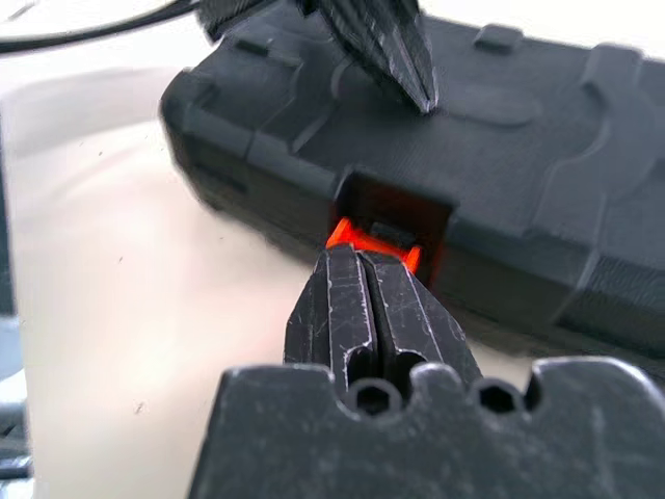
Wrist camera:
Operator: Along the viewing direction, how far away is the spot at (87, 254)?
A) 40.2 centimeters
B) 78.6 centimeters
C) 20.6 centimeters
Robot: C)
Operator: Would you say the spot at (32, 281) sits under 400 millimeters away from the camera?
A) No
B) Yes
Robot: B)
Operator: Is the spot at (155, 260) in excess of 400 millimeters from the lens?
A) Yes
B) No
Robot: B)
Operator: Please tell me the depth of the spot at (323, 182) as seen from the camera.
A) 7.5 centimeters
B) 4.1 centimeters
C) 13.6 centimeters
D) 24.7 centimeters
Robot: C)
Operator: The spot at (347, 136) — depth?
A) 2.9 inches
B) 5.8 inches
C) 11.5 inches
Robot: B)
